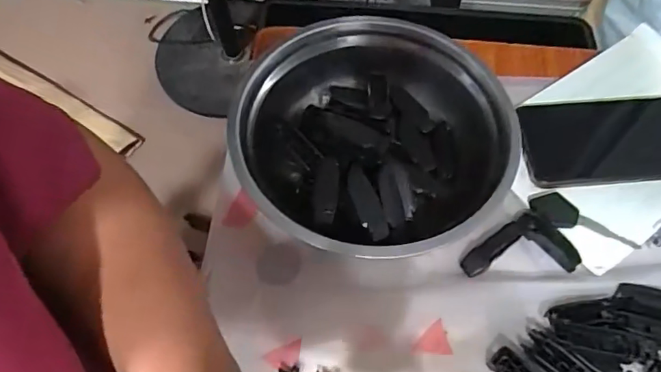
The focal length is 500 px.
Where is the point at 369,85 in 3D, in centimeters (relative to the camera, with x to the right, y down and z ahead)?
(3.3, -8.3, 41.4)

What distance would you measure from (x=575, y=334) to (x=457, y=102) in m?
0.193

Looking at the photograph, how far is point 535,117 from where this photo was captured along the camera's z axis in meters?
0.421

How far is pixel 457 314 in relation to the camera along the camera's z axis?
0.348m

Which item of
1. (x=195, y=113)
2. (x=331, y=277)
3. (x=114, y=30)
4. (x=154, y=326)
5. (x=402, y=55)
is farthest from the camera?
(x=114, y=30)

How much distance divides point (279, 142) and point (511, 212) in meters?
0.189

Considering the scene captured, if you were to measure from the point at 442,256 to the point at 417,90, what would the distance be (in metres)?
0.142

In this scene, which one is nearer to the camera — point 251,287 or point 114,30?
point 251,287

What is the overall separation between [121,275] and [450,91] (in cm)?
28.2

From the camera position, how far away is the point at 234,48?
1.157 meters

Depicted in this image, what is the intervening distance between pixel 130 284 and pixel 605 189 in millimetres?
346

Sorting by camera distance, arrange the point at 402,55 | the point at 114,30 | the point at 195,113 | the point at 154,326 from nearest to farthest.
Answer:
the point at 154,326
the point at 402,55
the point at 195,113
the point at 114,30

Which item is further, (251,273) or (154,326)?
(251,273)

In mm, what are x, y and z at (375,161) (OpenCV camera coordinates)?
(33, -18, 364)

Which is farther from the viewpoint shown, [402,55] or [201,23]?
[201,23]

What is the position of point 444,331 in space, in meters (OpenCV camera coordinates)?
(0.080, 0.101, 0.347)

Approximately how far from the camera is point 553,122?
1.365 feet

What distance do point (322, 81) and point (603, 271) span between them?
0.871 feet

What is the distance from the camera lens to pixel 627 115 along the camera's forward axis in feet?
1.369

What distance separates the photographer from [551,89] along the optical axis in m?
0.436

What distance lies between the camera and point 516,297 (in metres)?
0.350

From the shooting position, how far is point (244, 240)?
0.369 m

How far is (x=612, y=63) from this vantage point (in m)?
0.439
